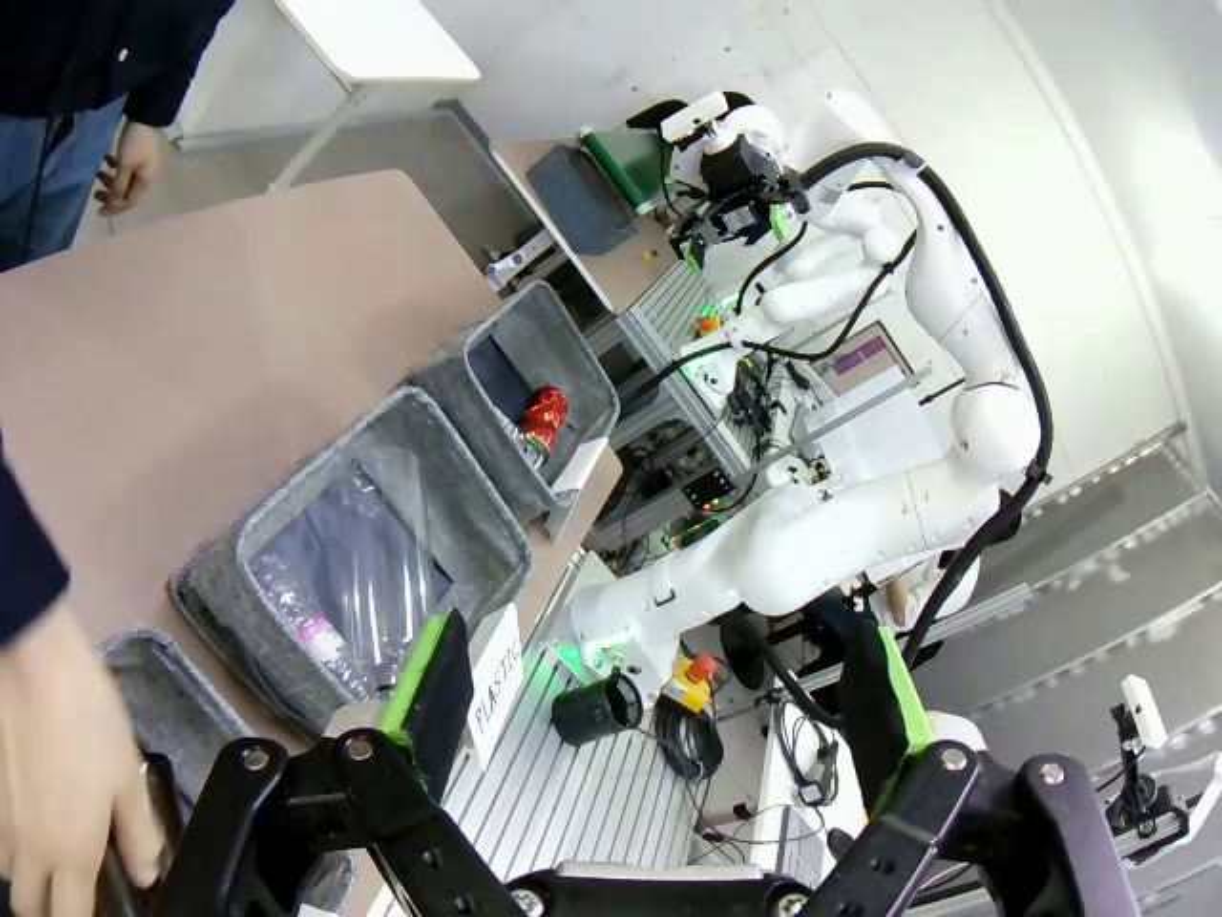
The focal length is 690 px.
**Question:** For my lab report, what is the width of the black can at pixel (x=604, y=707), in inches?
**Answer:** 2.9

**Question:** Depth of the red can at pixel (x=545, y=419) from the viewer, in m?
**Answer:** 0.865

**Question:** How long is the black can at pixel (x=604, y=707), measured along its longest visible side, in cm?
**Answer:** 12.5

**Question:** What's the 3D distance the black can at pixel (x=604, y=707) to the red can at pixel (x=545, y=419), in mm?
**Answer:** 390

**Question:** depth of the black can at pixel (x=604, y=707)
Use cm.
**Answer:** 89.3

